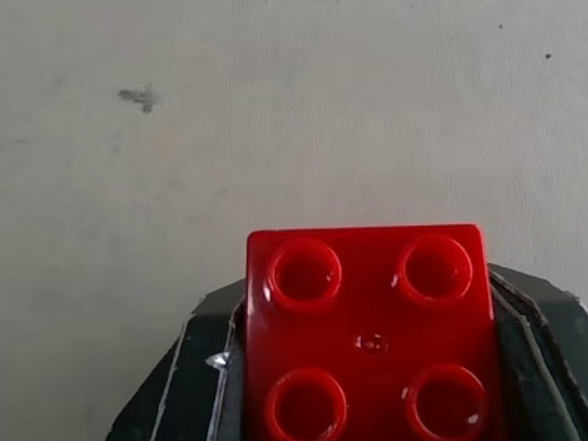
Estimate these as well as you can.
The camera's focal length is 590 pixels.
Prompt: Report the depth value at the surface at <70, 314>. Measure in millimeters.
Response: Somewhere near 105 millimeters.

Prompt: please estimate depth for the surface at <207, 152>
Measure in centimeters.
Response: 12.0 centimeters or so.

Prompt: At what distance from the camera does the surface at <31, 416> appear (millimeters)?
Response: Somewhere near 95 millimeters.

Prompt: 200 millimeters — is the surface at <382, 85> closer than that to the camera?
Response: yep

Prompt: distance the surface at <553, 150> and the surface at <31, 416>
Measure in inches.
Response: 4.3 inches or so.

